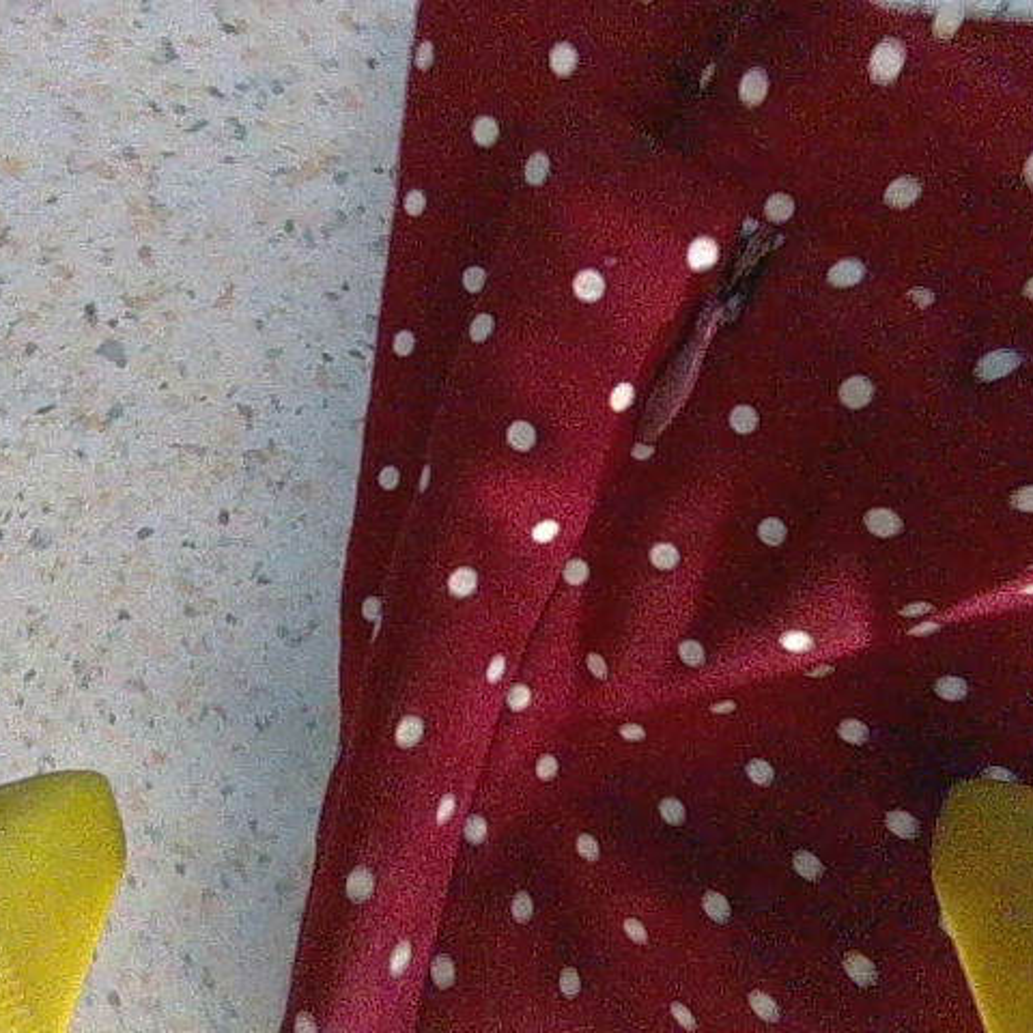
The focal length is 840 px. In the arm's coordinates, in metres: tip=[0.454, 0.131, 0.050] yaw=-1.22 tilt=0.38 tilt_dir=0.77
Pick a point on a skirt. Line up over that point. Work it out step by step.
Skirt: pixel (790, 536)
Going straight down, the gripper lands at: (541, 766)
Gap right in the image ≈ 0.030 m
Gap up in the image ≈ 0.032 m
Image right, in the arm's axes = (cos(yaw), sin(yaw)) = (cos(-1.22), sin(-1.22)) = (0.344, -0.939)
Image up, in the arm's axes = (-sin(yaw), cos(yaw)) = (0.939, 0.344)
Move = gap right * image right + gap up * image up = 0.030 * (0.344, -0.939) + 0.032 * (0.939, 0.344) = (0.040, -0.017) m
Target = tip + move = (0.454, 0.131) + (0.040, -0.017) = (0.494, 0.114) m
Distance to move = sqrt(0.040^2 + (-0.017)^2) = 0.043 m
Lined up before the move (within 0.02 m)? 0.043 >= 0.02, so no
